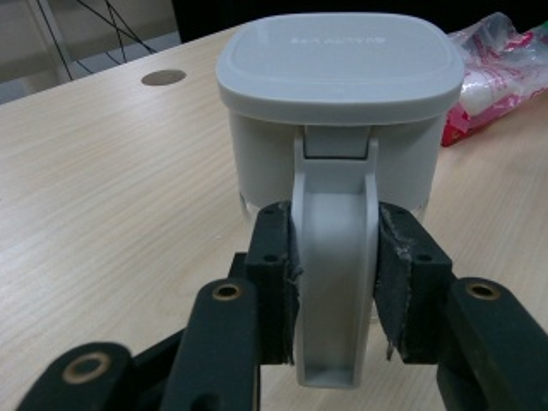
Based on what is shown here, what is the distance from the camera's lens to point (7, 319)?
0.19 m

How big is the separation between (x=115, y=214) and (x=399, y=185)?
0.634ft

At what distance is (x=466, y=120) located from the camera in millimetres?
254

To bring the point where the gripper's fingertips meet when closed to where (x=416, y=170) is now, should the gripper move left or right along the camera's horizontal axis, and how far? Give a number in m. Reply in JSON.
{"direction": "right", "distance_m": 0.025}

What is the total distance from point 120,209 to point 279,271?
201 millimetres

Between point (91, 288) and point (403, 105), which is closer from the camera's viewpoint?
point (403, 105)

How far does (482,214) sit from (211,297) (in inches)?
8.15

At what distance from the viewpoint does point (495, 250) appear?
0.647 feet

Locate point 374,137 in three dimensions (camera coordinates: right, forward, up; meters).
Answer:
(0.026, 0.094, 0.017)

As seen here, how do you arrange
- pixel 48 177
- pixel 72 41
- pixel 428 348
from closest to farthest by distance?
pixel 428 348, pixel 48 177, pixel 72 41

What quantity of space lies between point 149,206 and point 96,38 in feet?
5.23

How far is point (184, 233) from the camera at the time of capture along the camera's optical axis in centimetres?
22.6

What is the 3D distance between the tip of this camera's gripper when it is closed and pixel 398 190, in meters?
0.02

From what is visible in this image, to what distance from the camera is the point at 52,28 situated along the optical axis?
1.41 metres

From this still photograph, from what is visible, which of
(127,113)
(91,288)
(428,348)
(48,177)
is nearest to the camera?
(428,348)

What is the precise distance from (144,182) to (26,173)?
0.09 meters

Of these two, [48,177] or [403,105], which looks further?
[48,177]

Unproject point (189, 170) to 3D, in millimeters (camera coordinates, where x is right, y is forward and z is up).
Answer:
(-62, 280, 26)

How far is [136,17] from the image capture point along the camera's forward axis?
1.62 m

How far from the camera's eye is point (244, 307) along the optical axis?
0.07 m

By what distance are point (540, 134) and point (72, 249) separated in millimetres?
351

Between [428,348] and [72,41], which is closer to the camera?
[428,348]

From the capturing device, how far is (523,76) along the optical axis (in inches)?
10.53

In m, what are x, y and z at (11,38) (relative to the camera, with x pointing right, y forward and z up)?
(-0.917, 1.367, 0.585)

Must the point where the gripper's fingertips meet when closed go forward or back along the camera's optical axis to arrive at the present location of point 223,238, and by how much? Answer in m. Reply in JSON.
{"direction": "forward", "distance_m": 0.108}

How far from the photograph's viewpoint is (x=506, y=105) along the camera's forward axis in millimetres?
271

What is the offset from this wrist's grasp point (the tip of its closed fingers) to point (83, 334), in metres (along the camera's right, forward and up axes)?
(-0.106, 0.066, -0.053)
